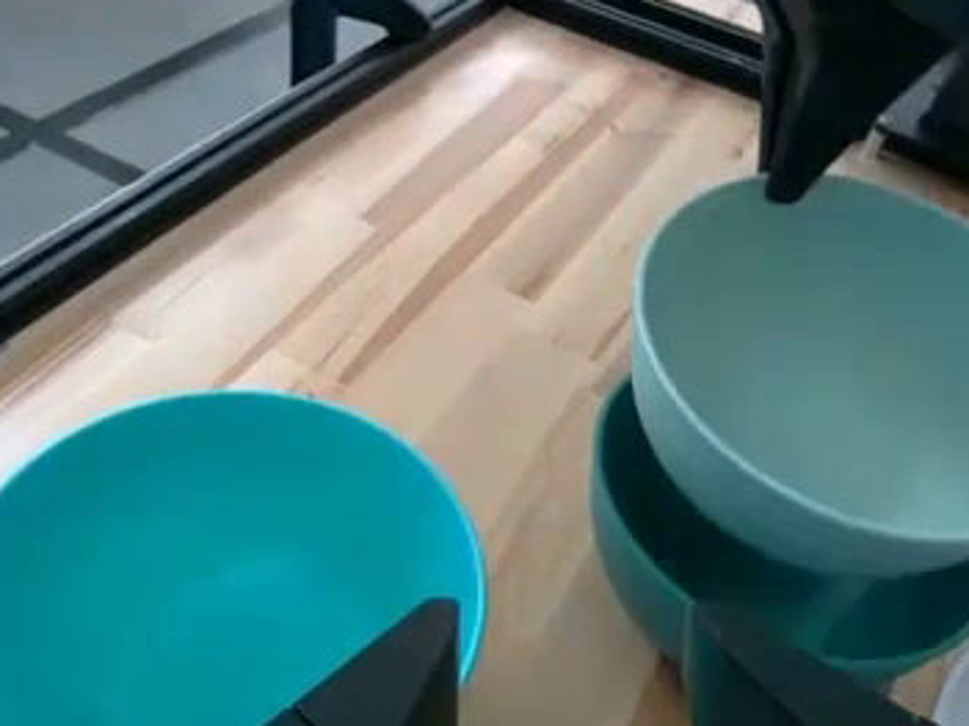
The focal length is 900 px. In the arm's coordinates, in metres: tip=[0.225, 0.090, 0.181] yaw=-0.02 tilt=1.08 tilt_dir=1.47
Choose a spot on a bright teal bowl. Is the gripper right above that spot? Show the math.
Bright teal bowl: at (202, 592)
Spot straight below the gripper: below the picture
Error right in the picture ≈ -0.092 m
Error up in the picture ≈ 0.122 m
Picture right, in the arm's axes = (cos(yaw), sin(yaw)) = (cos(-0.02), sin(-0.02)) = (1.000, -0.020)
Picture up, in the arm's axes = (-sin(yaw), cos(yaw)) = (0.020, 1.000)
Move = error right · picture right + error up · picture up = -0.092 · (1.000, -0.020) + 0.122 · (0.020, 1.000) = (-0.090, 0.124) m
Goal = tip + move = (0.225, 0.090) + (-0.090, 0.124) = (0.135, 0.214) m
Distance to move = √((-0.090)² + 0.124²) = 0.153 m
Lined up (within 0.02 m)? 0.153 ≥ 0.02, so no
